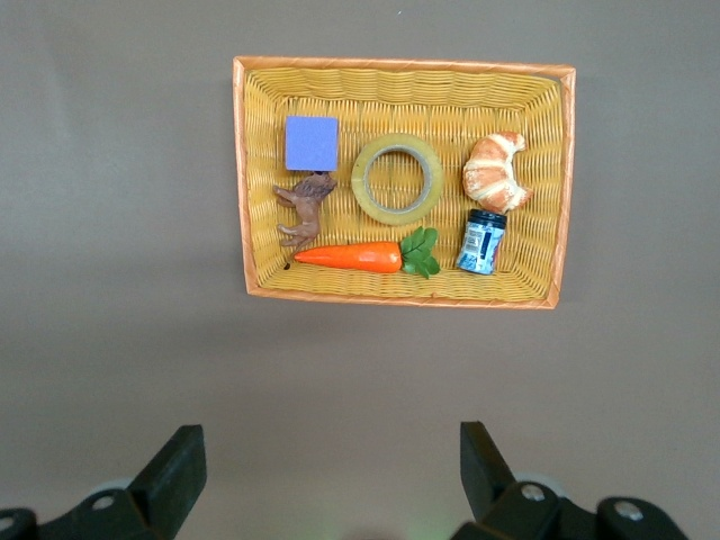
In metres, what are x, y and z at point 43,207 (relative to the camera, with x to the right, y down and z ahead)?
(-0.443, -0.089, 0.598)

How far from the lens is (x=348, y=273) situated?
0.582m

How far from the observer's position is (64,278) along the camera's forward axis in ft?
2.021

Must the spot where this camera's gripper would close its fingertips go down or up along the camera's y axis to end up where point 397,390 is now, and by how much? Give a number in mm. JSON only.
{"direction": "down", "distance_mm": 113}

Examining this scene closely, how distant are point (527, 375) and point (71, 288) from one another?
665 millimetres

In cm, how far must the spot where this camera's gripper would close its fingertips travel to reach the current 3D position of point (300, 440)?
52.9

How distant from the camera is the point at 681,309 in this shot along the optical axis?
60.0cm

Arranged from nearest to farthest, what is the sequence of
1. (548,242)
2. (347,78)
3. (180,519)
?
(180,519) → (347,78) → (548,242)

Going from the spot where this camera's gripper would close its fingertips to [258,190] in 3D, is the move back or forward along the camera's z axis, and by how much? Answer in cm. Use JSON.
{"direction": "forward", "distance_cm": 38.0}

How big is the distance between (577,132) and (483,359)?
330mm

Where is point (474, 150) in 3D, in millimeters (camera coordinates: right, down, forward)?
(141, -153, 547)

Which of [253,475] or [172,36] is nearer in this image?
[172,36]

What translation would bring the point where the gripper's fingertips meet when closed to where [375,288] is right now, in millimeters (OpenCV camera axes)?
(27, -38, 399)

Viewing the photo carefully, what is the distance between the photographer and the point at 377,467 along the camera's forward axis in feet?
2.149

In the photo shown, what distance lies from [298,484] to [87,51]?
67.2 centimetres

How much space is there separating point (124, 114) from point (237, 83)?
19.1cm

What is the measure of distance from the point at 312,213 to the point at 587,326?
41.3cm

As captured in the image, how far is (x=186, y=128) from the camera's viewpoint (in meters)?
0.573

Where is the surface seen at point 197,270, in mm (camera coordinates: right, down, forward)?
(-231, -2, 609)

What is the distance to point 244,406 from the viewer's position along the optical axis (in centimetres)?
64.3

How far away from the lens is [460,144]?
567 mm

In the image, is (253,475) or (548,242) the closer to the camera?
(548,242)

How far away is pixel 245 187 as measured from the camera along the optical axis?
1.707 ft

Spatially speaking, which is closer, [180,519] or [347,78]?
[180,519]

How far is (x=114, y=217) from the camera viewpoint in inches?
23.55

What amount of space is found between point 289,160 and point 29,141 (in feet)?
1.223

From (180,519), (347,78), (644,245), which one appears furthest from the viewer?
(644,245)
